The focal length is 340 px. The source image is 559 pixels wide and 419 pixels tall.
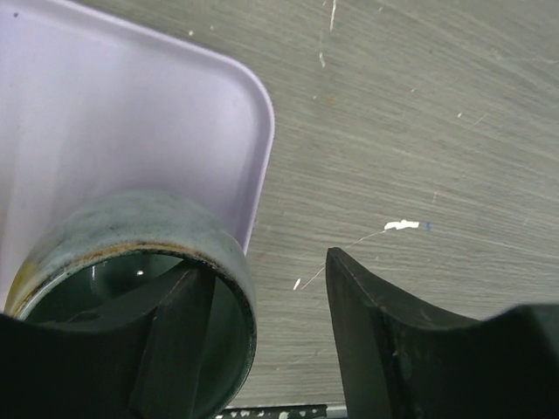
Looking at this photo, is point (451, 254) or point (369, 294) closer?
point (369, 294)

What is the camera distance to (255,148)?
0.652 feet

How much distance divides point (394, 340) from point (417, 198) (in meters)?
0.21

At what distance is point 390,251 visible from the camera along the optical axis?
10.10 inches

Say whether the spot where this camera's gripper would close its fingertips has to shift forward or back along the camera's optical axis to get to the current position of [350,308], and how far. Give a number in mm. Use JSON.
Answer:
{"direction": "back", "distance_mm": 45}

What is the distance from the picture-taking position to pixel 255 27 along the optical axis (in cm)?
18.9

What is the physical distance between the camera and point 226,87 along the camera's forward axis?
0.19 meters

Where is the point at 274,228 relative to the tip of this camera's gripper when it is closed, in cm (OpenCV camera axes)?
(0.2, -0.8, 7.0)

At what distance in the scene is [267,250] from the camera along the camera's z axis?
0.22 m

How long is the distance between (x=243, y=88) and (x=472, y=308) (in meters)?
0.27

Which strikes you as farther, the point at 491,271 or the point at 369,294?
the point at 491,271

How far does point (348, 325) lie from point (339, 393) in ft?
0.65

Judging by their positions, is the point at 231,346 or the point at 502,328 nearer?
the point at 502,328

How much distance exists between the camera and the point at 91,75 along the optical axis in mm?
165

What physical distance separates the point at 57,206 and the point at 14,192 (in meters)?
0.02

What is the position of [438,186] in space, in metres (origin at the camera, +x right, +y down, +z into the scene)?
(0.125, -0.021, 0.259)

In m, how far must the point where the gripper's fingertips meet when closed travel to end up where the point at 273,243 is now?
0.07

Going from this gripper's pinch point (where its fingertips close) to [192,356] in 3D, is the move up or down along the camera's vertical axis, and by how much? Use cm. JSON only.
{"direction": "down", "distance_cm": 2.9}

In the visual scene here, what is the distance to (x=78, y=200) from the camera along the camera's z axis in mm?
175

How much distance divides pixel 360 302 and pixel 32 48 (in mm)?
178

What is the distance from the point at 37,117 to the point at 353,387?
0.18m

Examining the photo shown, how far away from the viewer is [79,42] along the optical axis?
0.16 meters

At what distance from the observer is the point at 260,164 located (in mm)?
195

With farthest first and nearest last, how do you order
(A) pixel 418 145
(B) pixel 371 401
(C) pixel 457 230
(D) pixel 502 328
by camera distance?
(C) pixel 457 230 > (A) pixel 418 145 > (B) pixel 371 401 > (D) pixel 502 328

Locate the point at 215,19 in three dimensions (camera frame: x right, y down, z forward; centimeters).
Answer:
(-3.2, -10.3, 18.1)

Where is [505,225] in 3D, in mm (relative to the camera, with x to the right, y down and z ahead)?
(200, 11, 295)

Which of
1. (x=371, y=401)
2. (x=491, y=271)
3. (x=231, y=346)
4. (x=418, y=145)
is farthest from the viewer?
(x=491, y=271)
